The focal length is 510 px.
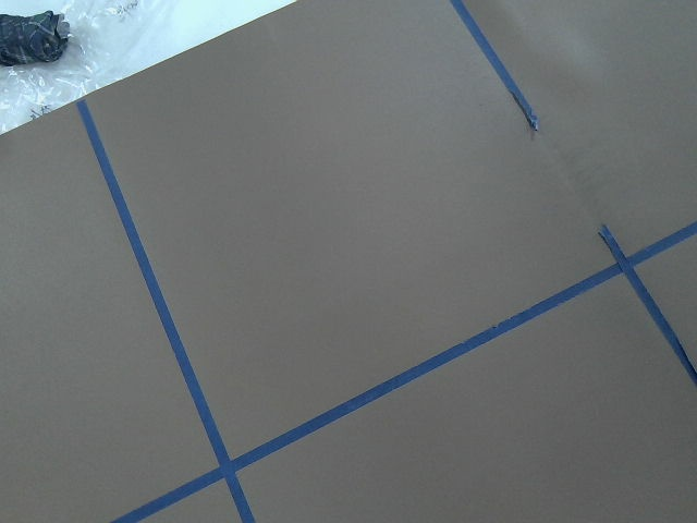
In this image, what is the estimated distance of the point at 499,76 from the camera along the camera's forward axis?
51.6cm

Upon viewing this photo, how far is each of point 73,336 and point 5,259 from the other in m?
0.11

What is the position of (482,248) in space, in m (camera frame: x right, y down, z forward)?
(0.126, -0.015, 0.477)

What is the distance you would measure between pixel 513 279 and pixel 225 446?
299 millimetres

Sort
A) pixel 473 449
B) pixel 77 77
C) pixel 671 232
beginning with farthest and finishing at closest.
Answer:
pixel 77 77
pixel 671 232
pixel 473 449

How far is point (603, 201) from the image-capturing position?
0.48m

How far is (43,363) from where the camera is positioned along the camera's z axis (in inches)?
18.42

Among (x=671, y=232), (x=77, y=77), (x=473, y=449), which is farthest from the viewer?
(x=77, y=77)

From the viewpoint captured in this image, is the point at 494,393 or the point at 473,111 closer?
the point at 494,393

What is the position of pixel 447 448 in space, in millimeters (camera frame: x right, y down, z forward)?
(85, 159, 438)

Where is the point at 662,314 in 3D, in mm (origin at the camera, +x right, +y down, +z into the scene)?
(283, 45, 456)

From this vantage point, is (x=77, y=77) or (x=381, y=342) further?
(x=77, y=77)

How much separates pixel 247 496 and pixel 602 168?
446 millimetres

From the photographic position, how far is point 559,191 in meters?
0.49

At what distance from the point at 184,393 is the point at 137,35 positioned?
1.548ft

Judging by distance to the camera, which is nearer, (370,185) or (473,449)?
(473,449)

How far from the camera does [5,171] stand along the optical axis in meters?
0.51

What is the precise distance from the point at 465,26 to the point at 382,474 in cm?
45.0

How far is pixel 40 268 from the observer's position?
0.49 metres

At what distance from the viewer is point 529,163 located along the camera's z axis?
1.621ft

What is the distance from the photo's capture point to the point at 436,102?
1.682ft

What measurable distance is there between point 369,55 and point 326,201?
16.6 centimetres

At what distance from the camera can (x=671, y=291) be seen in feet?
1.51
